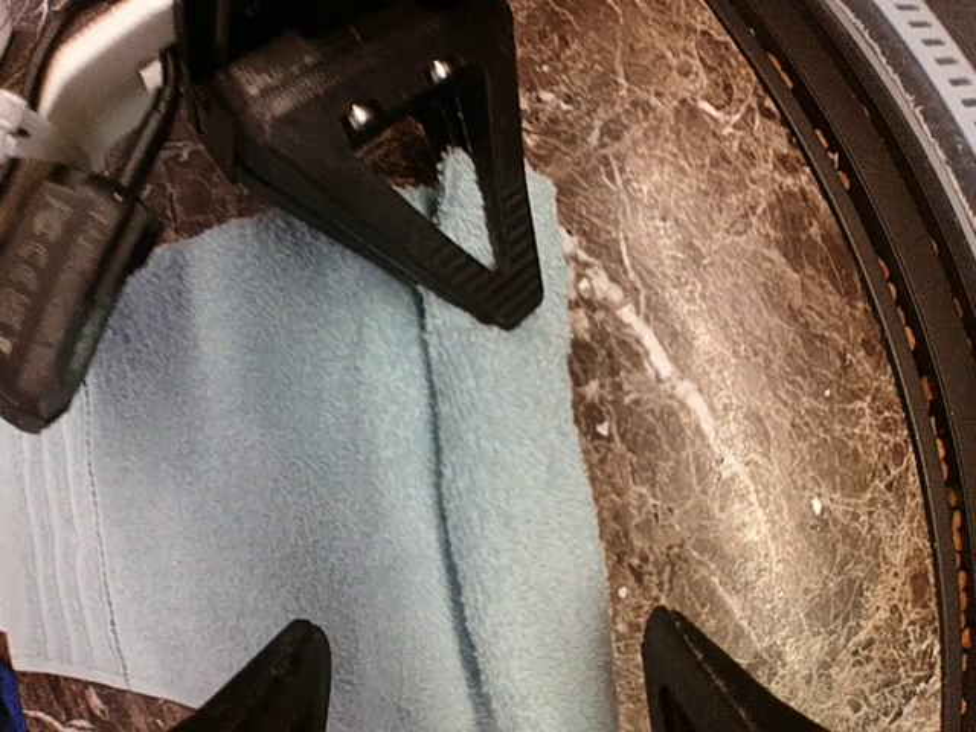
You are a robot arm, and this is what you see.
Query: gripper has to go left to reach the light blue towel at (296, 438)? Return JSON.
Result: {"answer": true}
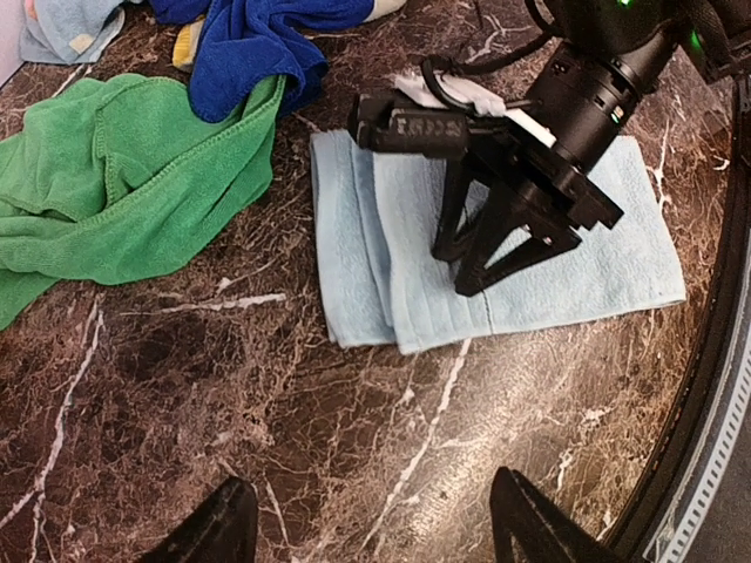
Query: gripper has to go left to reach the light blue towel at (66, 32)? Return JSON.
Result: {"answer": true}
